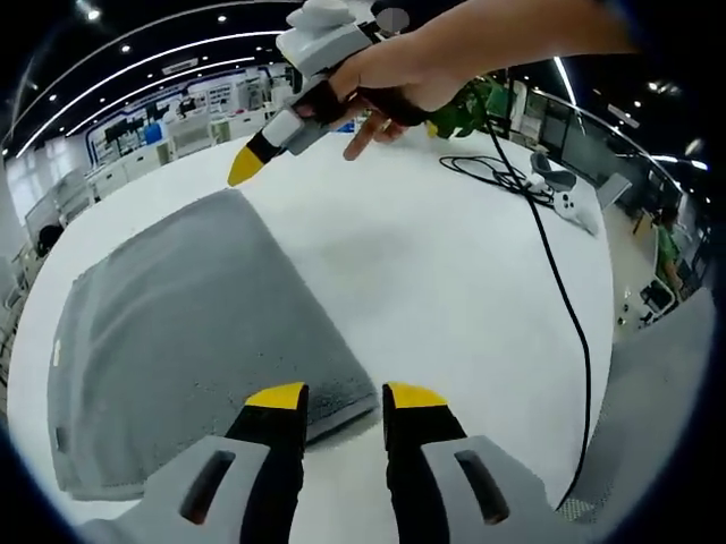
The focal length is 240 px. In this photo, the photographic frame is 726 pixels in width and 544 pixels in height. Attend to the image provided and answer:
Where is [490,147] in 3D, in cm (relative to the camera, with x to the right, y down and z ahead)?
(57.5, -55.6, 80.7)

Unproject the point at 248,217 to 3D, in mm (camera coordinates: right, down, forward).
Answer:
(-142, -80, 289)

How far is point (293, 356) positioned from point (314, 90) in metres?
0.198

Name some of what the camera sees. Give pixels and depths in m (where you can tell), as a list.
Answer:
- gray towel (170, 317): 0.169 m
- white table (454, 283): 0.214 m
- white controller (567, 203)
- black cable (545, 244)

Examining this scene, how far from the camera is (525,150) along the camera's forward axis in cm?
107.4

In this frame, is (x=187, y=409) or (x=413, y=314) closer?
(x=187, y=409)

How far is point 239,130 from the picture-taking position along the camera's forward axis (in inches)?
77.19

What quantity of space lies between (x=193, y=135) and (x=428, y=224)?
257.7cm

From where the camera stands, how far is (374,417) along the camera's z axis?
129 mm

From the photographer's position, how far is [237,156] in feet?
0.572

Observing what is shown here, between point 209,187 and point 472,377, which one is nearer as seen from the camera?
point 472,377

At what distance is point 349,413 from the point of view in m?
0.124

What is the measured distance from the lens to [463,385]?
5.60 inches

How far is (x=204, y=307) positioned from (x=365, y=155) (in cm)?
46.9

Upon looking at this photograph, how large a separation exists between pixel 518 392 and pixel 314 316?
17.0 centimetres

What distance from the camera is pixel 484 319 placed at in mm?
184

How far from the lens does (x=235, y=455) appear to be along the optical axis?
1.99 inches

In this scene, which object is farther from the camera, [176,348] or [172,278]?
[172,278]
